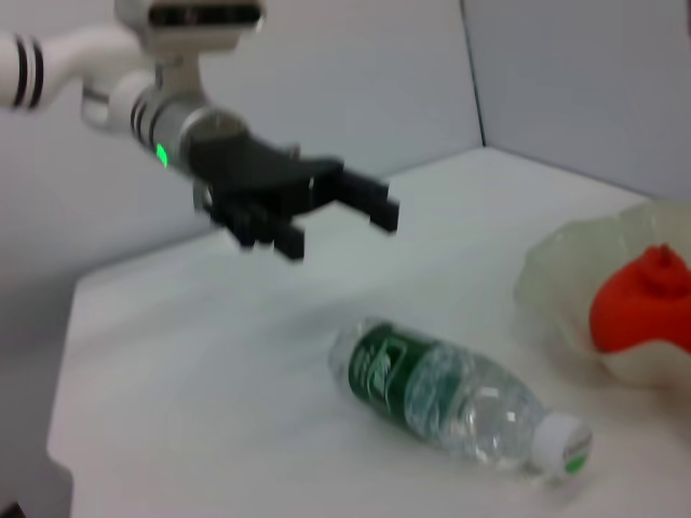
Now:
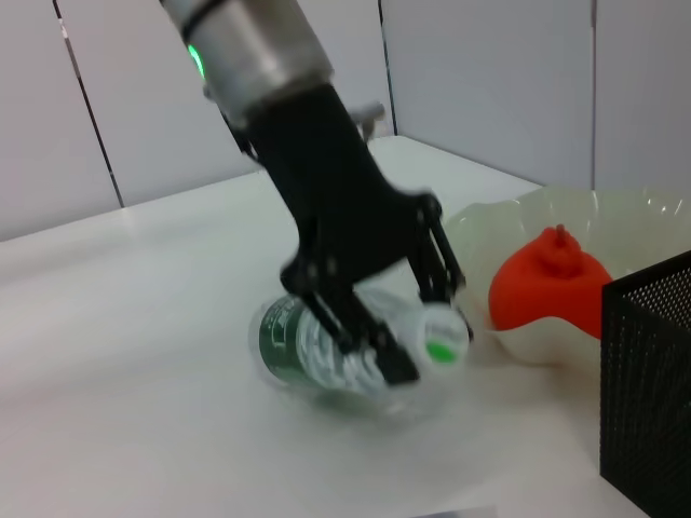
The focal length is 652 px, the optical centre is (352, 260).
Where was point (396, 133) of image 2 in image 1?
[484, 144]
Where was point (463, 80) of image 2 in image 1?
[555, 91]
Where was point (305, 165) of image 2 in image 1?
moved
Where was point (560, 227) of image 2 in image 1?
[665, 245]
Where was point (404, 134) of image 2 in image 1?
[492, 145]
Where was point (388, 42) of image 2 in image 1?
[475, 56]
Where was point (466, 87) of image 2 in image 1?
[558, 98]
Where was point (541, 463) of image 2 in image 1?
[650, 489]
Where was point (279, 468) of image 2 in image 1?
[385, 486]
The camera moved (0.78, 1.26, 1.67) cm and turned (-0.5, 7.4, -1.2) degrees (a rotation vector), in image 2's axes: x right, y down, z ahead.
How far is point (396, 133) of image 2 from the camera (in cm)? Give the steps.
Match in image 1: (484, 144)
Lens distortion: small
With the camera's turn undone = (484, 144) rotated by (0.5, -7.4, 1.2) degrees = (401, 142)
Shift in y = 142 - 133 = 9 px, too small to triangulate
Depth by eye ~ 97.4 cm
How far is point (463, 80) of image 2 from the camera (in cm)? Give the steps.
Match in image 1: (555, 91)
Lens distortion: small
With the camera's turn undone = (555, 91) rotated by (0.5, -7.4, 1.2) degrees = (469, 94)
Shift in y = 94 - 80 = 14 px
Pixels from centre = 94 - 260 = -166 px
Depth = (focal length * move down - pixels from centre * move ahead) / shift = (652 * 1.26 - (-166) * 1.67) / 14 = (821.52 - (-277.22)) / 14 = 1098.74 / 14 = 78.5 cm
